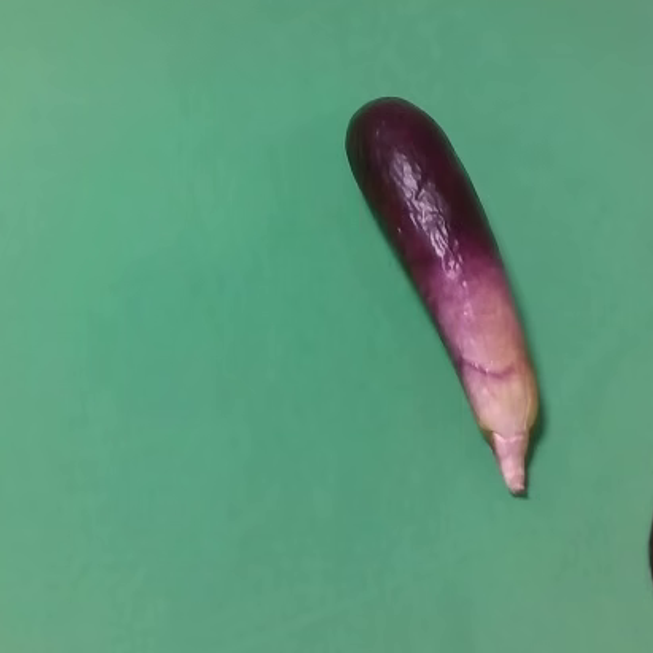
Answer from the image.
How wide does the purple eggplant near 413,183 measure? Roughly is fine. 3 centimeters
